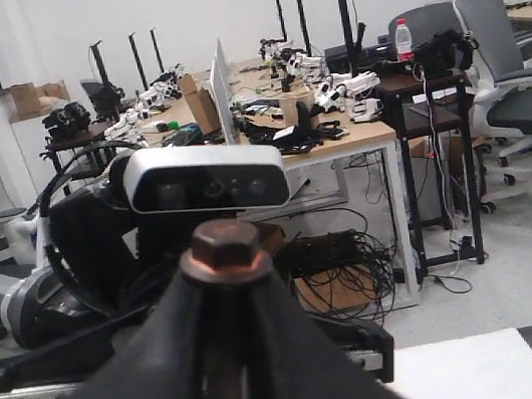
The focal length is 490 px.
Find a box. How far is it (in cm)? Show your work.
Pixel: (199, 101)
Opposite edges: (195, 91), (212, 130)
Size in pixels = √((212 − 195)² + (130 − 91)²) = 43 px
Actual size ≈ 20.1 cm
Depth = focal length × actual size / size in pixels = 490 × 20.1 / 43 = 229.0 cm
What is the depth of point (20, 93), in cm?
438.8
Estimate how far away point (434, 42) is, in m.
1.92
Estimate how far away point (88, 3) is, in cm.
458.4
